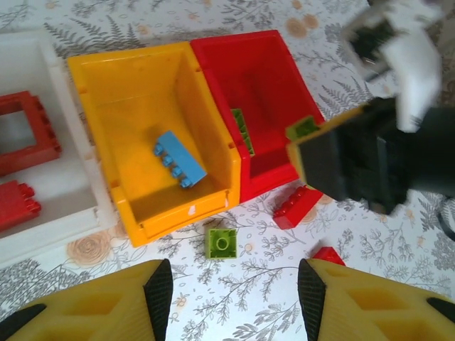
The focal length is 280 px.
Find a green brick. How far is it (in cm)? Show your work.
Pixel: (220, 239)
Edges: (205, 244), (236, 244)
Apparent size = 236 - 205 = 31 px
Physical size ≈ 3.5 cm
Distance = focal length · physical size / apparent size = 280 · 3.5 / 31 = 31.6 cm
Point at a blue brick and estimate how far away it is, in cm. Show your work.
Pixel: (178, 156)
Edges: (158, 137), (196, 183)
Apparent size = √((196 - 158)² + (183 - 137)²) = 60 px
Physical size ≈ 6.4 cm
Distance = focal length · physical size / apparent size = 280 · 6.4 / 60 = 29.9 cm
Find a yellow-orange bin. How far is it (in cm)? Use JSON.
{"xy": [139, 94], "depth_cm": 32.6}
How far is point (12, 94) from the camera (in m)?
0.259
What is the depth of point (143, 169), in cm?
31.4
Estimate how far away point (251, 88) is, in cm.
39.4
